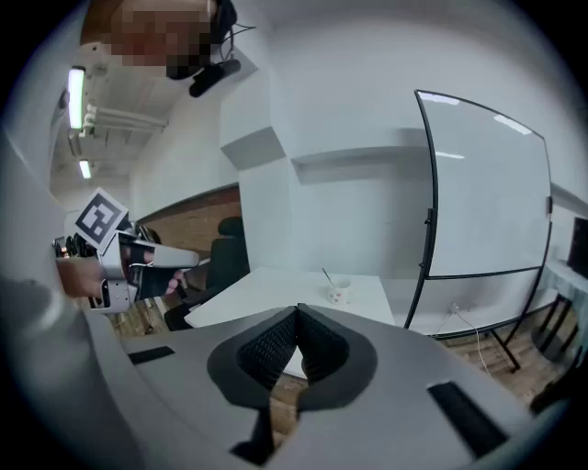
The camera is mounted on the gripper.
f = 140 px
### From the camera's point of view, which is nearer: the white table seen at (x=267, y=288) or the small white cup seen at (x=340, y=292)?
the small white cup

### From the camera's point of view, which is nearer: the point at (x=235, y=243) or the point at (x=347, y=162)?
the point at (x=347, y=162)

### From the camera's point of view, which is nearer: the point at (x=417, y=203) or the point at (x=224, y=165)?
the point at (x=417, y=203)

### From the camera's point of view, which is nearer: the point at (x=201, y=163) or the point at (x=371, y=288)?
the point at (x=371, y=288)

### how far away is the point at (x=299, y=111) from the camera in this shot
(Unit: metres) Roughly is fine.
It's roughly 0.67 metres from the lens.

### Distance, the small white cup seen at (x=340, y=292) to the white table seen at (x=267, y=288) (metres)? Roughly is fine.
That's roughly 0.37 metres.

